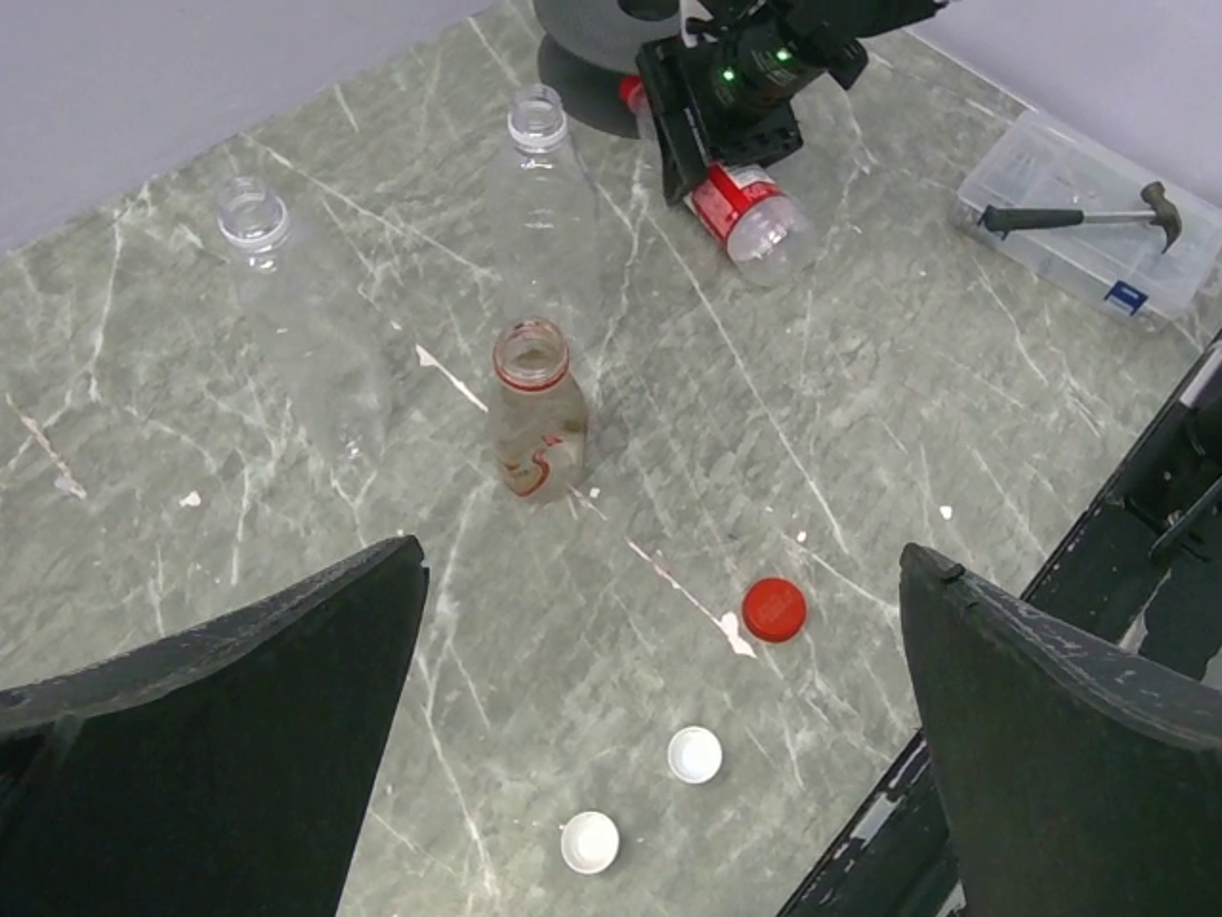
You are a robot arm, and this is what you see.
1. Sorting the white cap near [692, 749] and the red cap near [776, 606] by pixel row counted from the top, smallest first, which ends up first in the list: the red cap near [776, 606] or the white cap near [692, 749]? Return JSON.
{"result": "the red cap"}
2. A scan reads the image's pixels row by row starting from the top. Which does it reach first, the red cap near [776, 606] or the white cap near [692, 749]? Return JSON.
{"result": "the red cap"}
